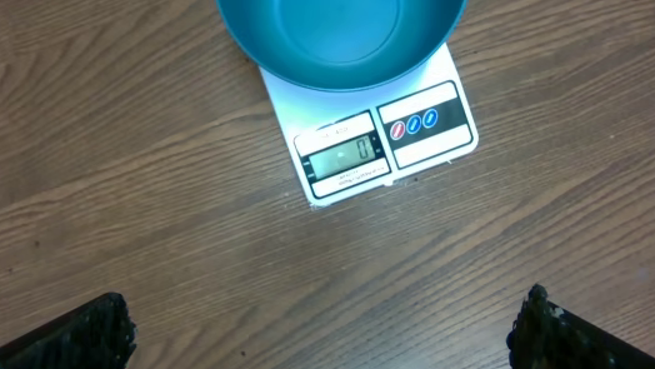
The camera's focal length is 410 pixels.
Comparing point column 379, row 195 with point column 540, row 338, the object at greater depth is point column 379, row 195.
A straight line from point column 440, row 359 to point column 379, row 195 would be 150 millimetres long.
Measured point to point, point column 136, row 88 and point column 220, row 312 are 211 millimetres apart.
